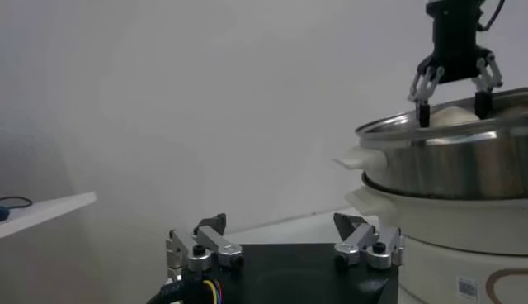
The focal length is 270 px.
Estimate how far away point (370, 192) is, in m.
0.348
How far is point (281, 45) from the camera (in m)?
0.641
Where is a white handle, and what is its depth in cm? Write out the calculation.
Pixel: (361, 159)
Edges: (334, 158), (385, 158)
Apparent size = 385 - 334 = 51 px
Actual size ≈ 6.5 cm
Depth = focal length × actual size / apparent size = 270 × 6.5 / 51 = 34.4 cm
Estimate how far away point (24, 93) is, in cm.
65.8
